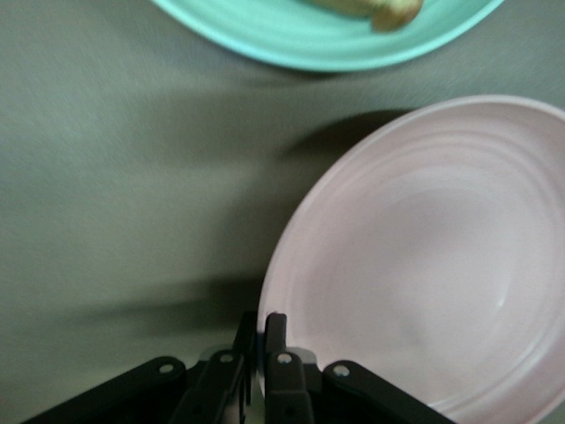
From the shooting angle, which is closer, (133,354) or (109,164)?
(109,164)

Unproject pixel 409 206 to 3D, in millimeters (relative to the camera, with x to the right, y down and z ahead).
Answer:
(61, -5, 169)

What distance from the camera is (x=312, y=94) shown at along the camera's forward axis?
0.503 ft

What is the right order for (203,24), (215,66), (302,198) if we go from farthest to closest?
1. (302,198)
2. (215,66)
3. (203,24)

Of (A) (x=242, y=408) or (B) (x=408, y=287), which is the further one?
(B) (x=408, y=287)

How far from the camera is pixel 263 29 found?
0.133 meters

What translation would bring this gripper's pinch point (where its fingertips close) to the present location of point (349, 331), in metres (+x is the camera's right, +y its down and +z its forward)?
(0.044, 0.000, 0.018)

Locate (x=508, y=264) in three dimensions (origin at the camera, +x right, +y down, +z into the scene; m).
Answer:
(0.123, 0.027, 0.188)

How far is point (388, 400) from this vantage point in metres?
0.096

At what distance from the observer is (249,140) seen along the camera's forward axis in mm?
154

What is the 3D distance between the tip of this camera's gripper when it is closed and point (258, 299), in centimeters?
2.3

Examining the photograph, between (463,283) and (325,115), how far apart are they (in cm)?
11.9

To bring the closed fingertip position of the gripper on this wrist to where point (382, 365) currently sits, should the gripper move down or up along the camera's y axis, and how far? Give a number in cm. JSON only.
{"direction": "down", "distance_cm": 2.1}

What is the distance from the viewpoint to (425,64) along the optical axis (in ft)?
0.519

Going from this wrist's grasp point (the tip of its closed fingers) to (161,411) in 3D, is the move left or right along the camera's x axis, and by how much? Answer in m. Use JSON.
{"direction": "left", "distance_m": 0.029}

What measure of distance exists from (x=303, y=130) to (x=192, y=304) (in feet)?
0.331

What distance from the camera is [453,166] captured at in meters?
0.164

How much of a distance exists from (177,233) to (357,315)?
102 mm

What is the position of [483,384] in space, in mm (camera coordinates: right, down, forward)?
(117, 100, 200)

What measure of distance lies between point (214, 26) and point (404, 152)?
0.309 ft

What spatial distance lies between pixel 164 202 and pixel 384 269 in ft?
0.373

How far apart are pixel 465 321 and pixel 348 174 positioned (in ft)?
0.384

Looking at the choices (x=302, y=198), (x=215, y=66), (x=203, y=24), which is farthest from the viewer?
(x=302, y=198)

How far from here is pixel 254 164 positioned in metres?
0.158

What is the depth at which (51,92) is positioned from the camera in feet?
0.450

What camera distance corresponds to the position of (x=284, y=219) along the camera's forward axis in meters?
0.167
